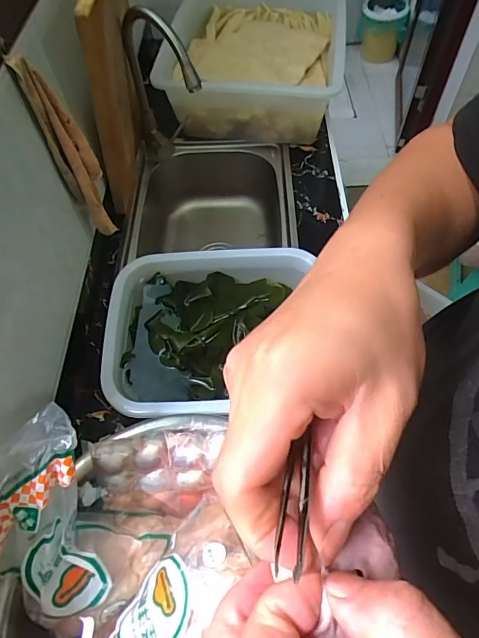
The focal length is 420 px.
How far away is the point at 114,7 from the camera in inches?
24.50

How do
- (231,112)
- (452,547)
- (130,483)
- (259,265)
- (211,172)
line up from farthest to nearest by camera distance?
(211,172) → (231,112) → (259,265) → (130,483) → (452,547)

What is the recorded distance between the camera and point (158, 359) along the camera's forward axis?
1.925ft

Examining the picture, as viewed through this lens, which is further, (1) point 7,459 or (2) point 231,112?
(2) point 231,112

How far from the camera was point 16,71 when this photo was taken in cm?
46.4

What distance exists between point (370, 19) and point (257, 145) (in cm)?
146.3

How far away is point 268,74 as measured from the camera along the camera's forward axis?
906 millimetres

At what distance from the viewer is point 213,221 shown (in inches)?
40.80

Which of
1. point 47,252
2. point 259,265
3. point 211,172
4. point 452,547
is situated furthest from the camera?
point 211,172

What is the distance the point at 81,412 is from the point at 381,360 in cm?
58.0

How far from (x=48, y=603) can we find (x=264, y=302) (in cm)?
42.3

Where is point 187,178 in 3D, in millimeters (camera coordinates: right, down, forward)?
(-127, -345, 1014)

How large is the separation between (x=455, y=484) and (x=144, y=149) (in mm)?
902

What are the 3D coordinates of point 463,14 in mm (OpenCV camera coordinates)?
(513, -697, 901)

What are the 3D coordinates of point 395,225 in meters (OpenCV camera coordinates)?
(0.076, -0.046, 0.198)

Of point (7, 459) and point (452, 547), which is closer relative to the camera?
point (452, 547)

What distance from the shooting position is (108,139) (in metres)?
0.71

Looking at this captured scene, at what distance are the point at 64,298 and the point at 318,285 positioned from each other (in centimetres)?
53.9

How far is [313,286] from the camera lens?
0.560 feet

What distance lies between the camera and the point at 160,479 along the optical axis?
50.0 centimetres

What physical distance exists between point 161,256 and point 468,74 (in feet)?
3.42

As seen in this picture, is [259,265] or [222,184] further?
[222,184]

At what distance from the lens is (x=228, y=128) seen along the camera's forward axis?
3.025 ft
